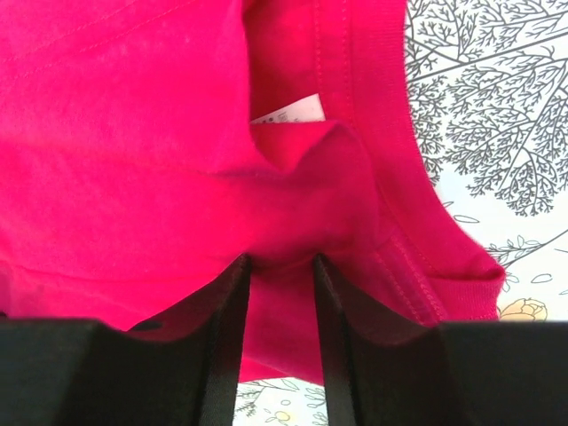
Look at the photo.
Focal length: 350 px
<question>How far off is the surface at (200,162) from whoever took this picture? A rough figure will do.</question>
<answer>Around 13cm.</answer>
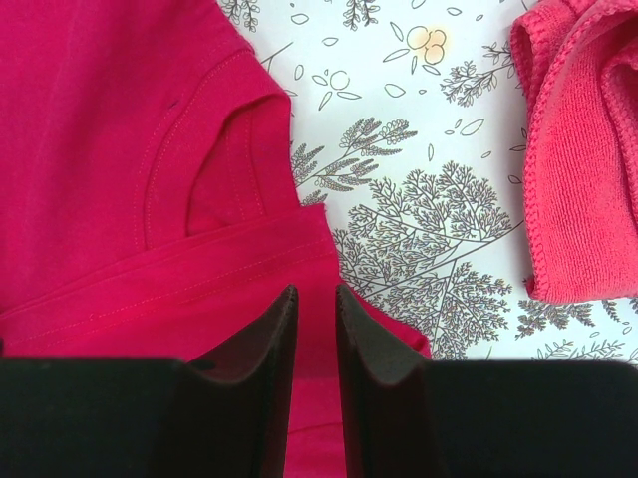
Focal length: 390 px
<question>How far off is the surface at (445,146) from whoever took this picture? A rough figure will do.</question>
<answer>Around 18cm.</answer>
